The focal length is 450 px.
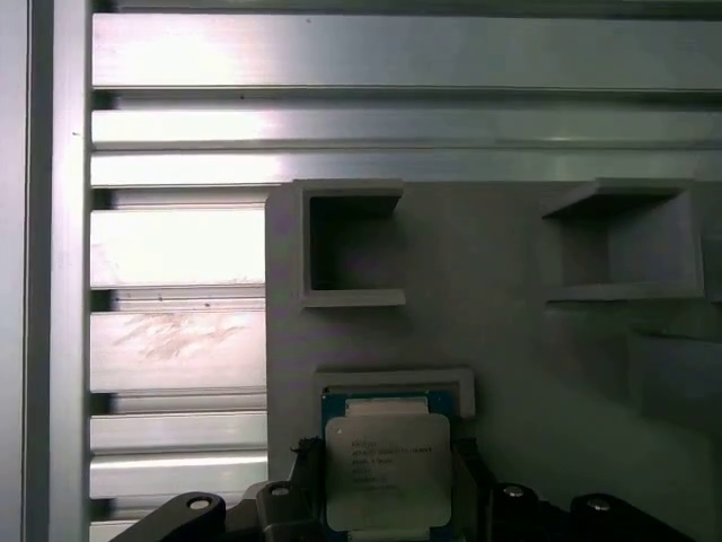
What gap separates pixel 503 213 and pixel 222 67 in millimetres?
127

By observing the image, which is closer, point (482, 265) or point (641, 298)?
point (641, 298)

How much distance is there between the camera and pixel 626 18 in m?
0.190

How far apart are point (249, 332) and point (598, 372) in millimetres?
138

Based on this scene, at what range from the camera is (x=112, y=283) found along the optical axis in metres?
0.174

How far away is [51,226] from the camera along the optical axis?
0.173 m

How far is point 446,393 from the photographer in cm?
16.0

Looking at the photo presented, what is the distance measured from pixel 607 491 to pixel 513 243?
10.4 cm

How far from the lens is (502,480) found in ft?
0.563

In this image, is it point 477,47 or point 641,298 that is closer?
point 641,298

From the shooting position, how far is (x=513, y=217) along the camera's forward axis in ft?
0.579

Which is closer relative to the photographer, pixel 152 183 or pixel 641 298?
pixel 641 298

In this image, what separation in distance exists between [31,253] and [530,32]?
0.726ft

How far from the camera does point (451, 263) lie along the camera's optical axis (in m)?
0.174

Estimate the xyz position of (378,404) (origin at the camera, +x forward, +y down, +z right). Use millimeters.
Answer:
(152, 44, 7)

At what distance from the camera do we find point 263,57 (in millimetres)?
181

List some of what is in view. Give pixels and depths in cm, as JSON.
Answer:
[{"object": "cpu", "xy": [386, 468], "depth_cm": 14.7}]

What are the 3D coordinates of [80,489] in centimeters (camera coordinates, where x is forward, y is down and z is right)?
(17.0, 8.2, -10.7)
